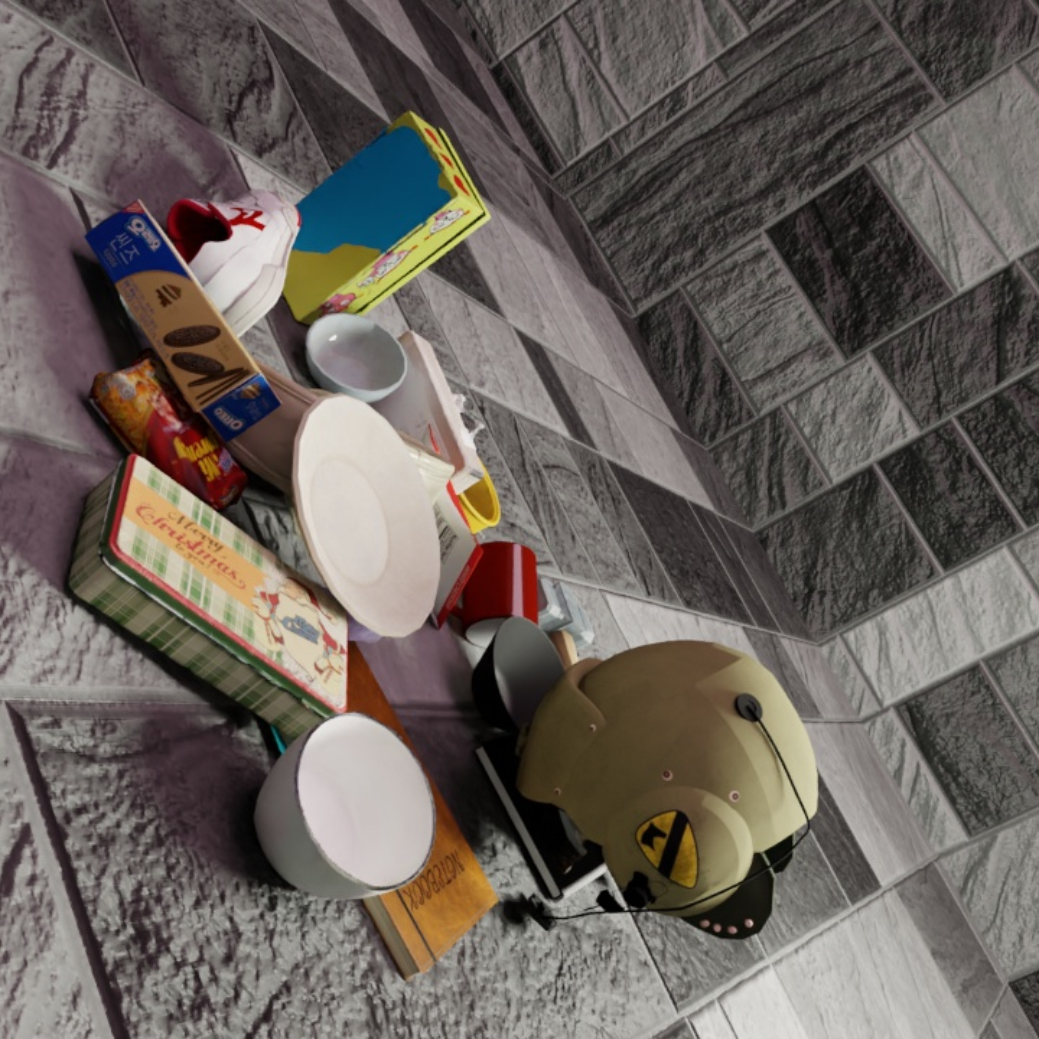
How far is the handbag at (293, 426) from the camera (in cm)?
111.8
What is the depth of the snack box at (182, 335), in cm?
101.8
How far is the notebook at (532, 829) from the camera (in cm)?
123.4
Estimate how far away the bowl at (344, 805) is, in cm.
84.0
